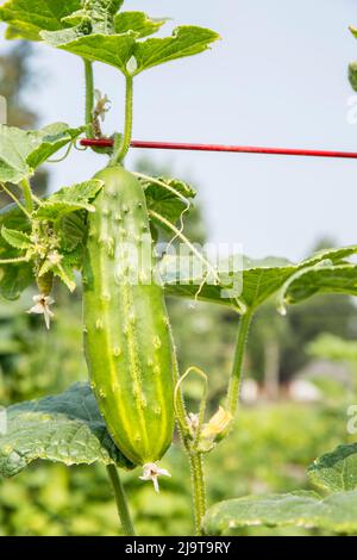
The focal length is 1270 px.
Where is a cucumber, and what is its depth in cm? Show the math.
Pixel: (126, 323)
Opposite edges: (110, 168), (143, 464)
Size in the image = √((143 - 110)² + (464 - 168)²) = 298 px
Real size ≈ 13.6 cm
Depth = focal length · real size / size in the image = 1270 · 13.6 / 298 = 58.0 cm
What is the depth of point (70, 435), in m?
0.62
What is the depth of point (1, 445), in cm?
61.3
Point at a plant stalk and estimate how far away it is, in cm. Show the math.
Pixel: (238, 364)
Opposite edges: (232, 416), (248, 311)
Size in the image = √((248 - 232)² + (416 - 311)²) = 106 px
Real size ≈ 5.4 cm
Depth = focal length · real size / size in the image = 1270 · 5.4 / 106 = 64.7 cm
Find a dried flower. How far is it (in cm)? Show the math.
Pixel: (43, 308)
Opposite edges: (38, 294), (49, 327)
Size in the image = √((49 - 38)² + (327 - 294)²) = 35 px
Real size ≈ 1.6 cm
Depth = focal length · real size / size in the image = 1270 · 1.6 / 35 = 58.1 cm
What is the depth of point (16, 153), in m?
0.60
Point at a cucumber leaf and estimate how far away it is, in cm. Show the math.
Pixel: (131, 48)
Opposite edges: (48, 43), (217, 38)
Size in the image = √((217 - 48)² + (43 - 38)²) = 169 px
Real size ≈ 7.8 cm
Depth = focal length · real size / size in the image = 1270 · 7.8 / 169 = 58.6 cm
